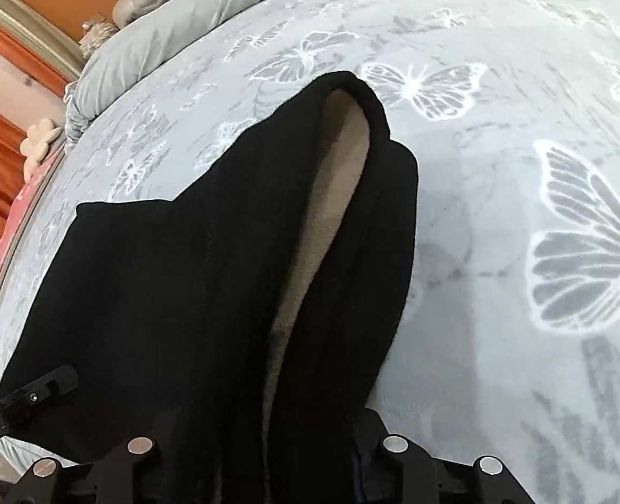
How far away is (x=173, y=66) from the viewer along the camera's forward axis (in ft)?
2.35

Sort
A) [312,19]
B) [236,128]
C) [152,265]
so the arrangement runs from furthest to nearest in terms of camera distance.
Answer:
[312,19]
[236,128]
[152,265]

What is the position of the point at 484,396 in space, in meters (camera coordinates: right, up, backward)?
(0.069, -0.052, -0.106)

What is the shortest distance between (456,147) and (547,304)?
0.10 m

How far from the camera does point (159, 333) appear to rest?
0.17 meters

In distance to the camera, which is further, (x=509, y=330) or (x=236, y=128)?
(x=236, y=128)

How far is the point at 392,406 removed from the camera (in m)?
0.12

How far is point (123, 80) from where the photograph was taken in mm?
892

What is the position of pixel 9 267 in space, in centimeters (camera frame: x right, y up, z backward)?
(-152.6, -0.7, -117.7)

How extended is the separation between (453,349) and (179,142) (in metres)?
0.37

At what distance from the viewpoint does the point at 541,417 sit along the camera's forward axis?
0.09m

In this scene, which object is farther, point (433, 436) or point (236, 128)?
point (236, 128)

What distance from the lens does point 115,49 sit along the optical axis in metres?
0.88

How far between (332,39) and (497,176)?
28.3 cm

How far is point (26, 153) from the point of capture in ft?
5.60

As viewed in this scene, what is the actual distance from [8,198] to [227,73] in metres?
2.36

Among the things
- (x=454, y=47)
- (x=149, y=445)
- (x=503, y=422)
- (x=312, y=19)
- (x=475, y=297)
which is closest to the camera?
(x=149, y=445)

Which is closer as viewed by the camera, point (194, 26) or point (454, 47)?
point (454, 47)

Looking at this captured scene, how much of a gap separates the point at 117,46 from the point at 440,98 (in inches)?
47.81

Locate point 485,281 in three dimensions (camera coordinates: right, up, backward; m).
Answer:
(0.077, -0.010, -0.130)

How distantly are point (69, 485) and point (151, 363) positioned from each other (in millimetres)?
122

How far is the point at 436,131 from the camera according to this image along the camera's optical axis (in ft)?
0.61

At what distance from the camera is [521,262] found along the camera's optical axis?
0.413 feet
